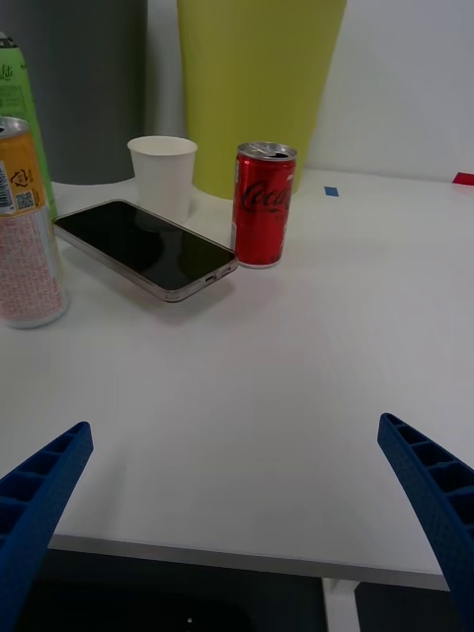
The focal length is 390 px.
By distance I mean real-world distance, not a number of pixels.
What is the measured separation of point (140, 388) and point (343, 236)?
1.011 ft

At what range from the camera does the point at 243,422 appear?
0.232 metres

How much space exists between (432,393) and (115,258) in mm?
249

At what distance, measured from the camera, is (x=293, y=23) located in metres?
0.387

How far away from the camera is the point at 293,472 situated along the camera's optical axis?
209mm

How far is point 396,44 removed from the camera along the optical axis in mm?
540

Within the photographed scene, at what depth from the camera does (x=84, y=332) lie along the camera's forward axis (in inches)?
11.20

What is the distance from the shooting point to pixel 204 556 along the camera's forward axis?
176 millimetres

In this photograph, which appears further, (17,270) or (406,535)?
(17,270)

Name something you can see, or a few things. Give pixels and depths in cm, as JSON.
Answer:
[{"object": "orange can", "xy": [25, 227], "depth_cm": 23.9}, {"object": "dark phone", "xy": [147, 247], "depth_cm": 31.5}, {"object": "red can", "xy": [264, 205], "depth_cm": 33.5}, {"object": "white paper cup", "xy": [163, 175], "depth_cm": 38.8}]

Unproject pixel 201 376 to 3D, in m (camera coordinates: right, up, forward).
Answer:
(-0.022, -0.040, 0.259)

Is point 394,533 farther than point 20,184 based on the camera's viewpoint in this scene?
No

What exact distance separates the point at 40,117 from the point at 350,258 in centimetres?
39.3

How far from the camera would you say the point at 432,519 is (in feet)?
0.334

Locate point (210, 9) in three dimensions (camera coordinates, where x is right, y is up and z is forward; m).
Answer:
(-0.025, 0.309, 0.384)

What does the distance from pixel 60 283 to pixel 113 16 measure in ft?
1.081

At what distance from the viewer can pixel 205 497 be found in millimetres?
195

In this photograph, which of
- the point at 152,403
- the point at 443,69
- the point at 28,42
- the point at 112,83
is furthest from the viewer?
the point at 443,69
